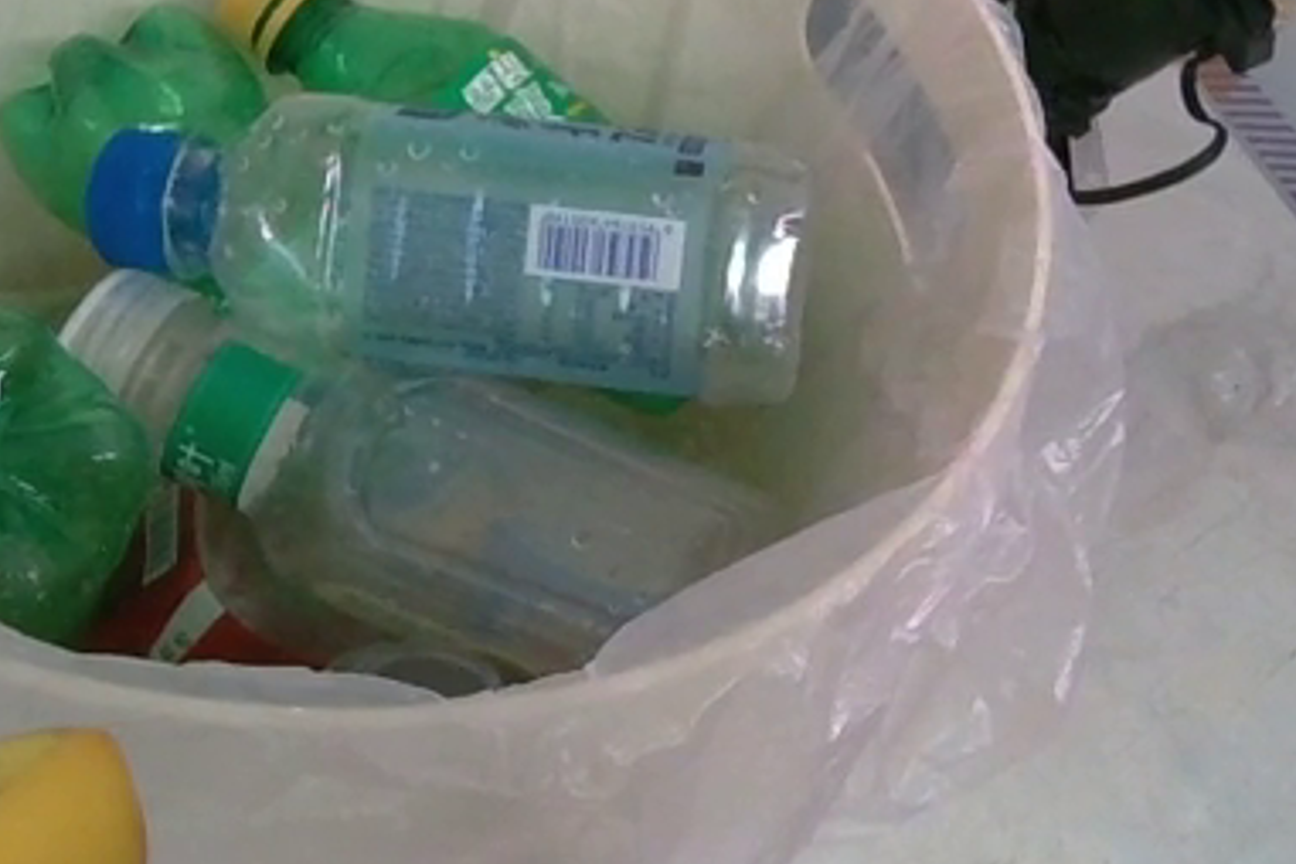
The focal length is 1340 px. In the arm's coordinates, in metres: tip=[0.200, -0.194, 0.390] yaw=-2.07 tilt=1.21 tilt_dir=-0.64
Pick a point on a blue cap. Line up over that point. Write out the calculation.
Blue cap: at (127, 181)
Spot straight below the gripper: below the picture
Error right in the picture ~ -0.100 m
Error up in the picture ~ 0.180 m
Picture right, in the arm's axes = (cos(yaw), sin(yaw)) = (cos(-2.07), sin(-2.07)) = (-0.479, -0.878)
Picture up, in the arm's axes = (-sin(yaw), cos(yaw)) = (0.878, -0.479)
Move = error right * picture right + error up * picture up = -0.100 * (-0.479, -0.878) + 0.180 * (0.878, -0.479) = (0.206, 0.002) m
New position = tip + move = (0.200, -0.194) + (0.206, 0.002) = (0.406, -0.192) m
Length of the move = sqrt(0.206**2 + 0.002**2) = 0.206 m
Lined up to begin with (within 0.02 m)? 0.206 >= 0.02, so no
